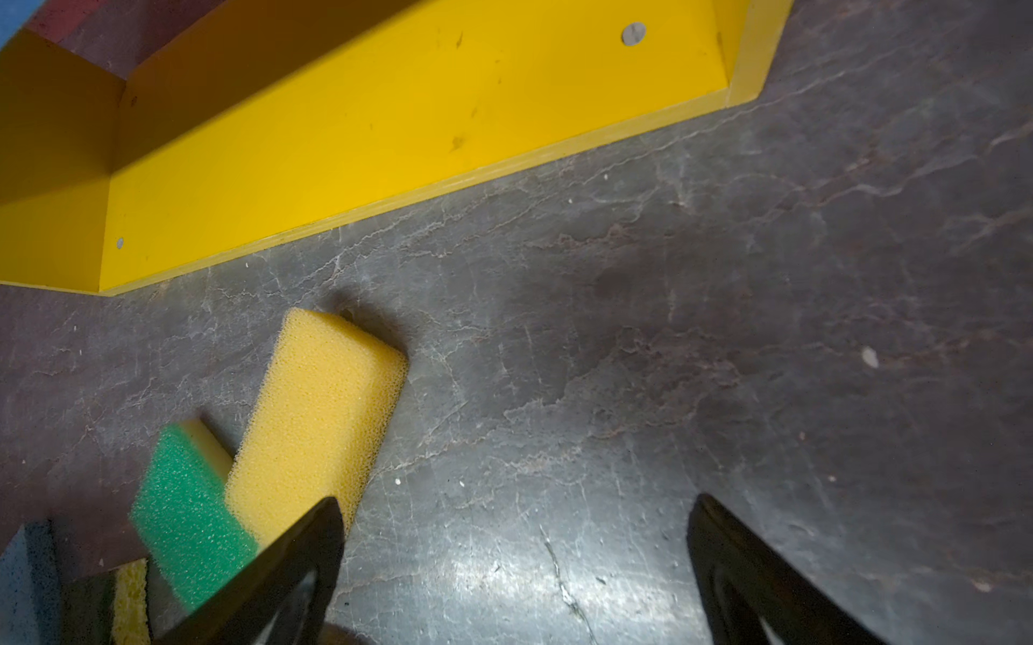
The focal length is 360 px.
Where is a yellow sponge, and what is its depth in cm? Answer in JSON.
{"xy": [331, 386], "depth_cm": 18.0}
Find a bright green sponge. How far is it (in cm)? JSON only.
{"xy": [199, 543], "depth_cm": 21.5}
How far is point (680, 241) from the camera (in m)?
0.149
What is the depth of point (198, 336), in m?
0.273
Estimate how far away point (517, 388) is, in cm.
16.9
